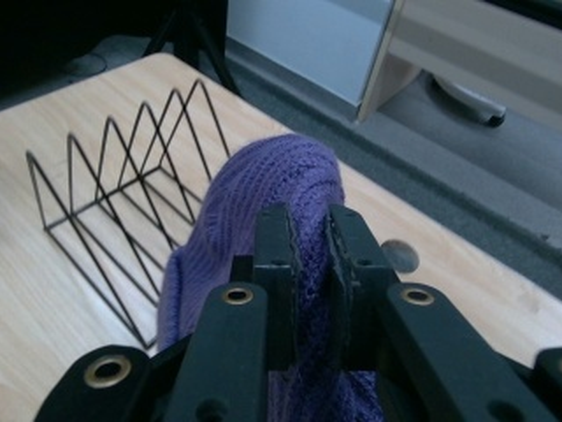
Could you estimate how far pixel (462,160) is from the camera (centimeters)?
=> around 152.3 cm
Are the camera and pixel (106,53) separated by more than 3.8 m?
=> no
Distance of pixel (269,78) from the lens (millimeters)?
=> around 1751 mm
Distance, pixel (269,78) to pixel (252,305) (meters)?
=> around 1.798 m
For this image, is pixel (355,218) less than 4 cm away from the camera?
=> no
